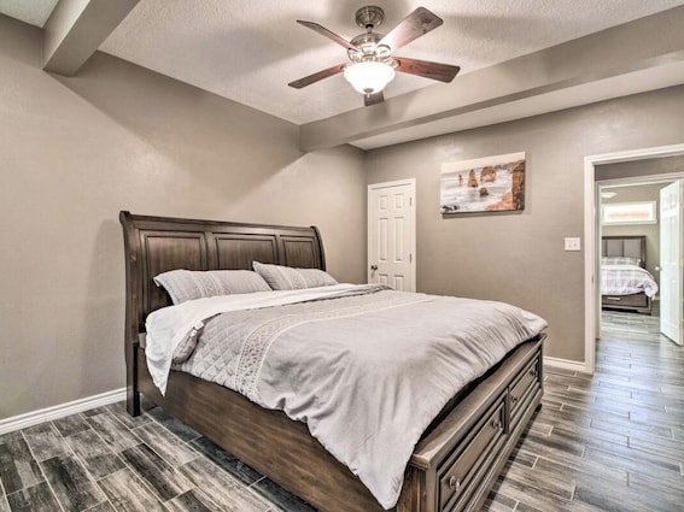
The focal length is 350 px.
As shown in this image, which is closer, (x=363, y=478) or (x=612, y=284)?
(x=363, y=478)

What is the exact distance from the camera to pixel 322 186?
4619 mm

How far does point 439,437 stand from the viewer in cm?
124

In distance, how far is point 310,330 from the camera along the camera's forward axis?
1.66 m

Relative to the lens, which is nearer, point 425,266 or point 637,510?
point 637,510

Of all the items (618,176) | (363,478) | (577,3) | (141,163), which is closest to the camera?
(363,478)

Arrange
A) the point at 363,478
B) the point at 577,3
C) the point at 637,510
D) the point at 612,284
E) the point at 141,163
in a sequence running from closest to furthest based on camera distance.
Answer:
1. the point at 363,478
2. the point at 637,510
3. the point at 577,3
4. the point at 141,163
5. the point at 612,284

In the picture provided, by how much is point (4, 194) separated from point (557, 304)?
4756 mm

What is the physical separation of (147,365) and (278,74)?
252 centimetres

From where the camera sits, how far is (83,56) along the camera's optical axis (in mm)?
2320

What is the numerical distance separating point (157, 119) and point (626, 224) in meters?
9.94

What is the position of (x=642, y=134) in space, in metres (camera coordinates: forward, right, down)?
(3.23, 2.81, -1.14)

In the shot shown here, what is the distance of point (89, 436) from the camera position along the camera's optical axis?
7.41 feet

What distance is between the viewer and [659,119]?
3.17m

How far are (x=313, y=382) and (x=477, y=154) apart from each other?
3691 mm

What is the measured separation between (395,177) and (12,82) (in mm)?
3880

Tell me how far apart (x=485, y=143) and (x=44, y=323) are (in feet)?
14.7

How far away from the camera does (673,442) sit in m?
2.15

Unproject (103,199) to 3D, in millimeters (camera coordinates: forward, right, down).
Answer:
(2740, -1836, -437)

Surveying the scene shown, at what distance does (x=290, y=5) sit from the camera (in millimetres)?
2166

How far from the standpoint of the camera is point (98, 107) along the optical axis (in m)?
2.72

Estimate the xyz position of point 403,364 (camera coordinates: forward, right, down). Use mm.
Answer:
(1292, 228, 400)

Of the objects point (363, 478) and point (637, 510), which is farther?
point (637, 510)
